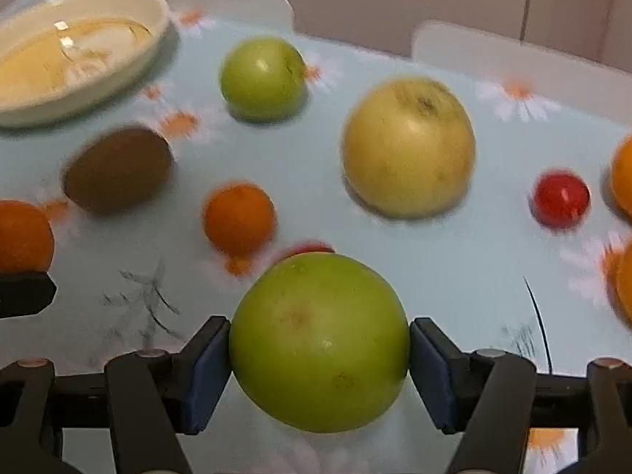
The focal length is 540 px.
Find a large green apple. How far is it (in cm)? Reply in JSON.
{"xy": [320, 340], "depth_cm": 11.5}
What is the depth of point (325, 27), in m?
1.47
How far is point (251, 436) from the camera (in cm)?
20.4
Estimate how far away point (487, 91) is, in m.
0.36
